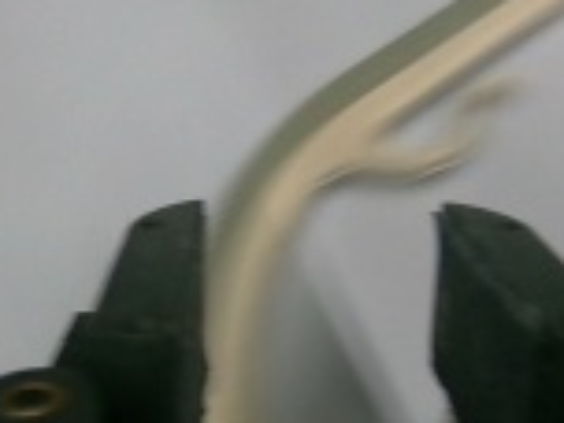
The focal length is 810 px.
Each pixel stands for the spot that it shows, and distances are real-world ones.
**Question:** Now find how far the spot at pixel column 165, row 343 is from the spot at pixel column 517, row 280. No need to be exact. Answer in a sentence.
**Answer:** The spot at pixel column 165, row 343 lies at a distance from the spot at pixel column 517, row 280 of about 37 mm.

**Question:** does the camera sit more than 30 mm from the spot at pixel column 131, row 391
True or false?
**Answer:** True.

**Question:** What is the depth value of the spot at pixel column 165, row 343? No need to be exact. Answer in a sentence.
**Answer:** The distance between the lens and the spot at pixel column 165, row 343 is 74 mm.

